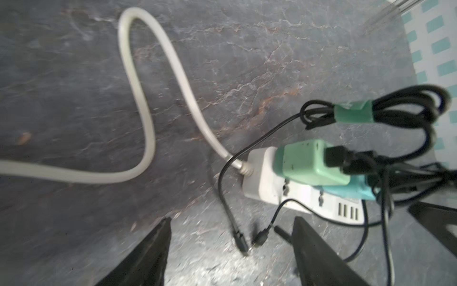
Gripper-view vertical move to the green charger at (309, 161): up
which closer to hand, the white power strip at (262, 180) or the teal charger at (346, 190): the white power strip
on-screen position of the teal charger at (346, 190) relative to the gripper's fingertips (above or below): above
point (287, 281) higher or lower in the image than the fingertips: lower
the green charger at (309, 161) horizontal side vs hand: right
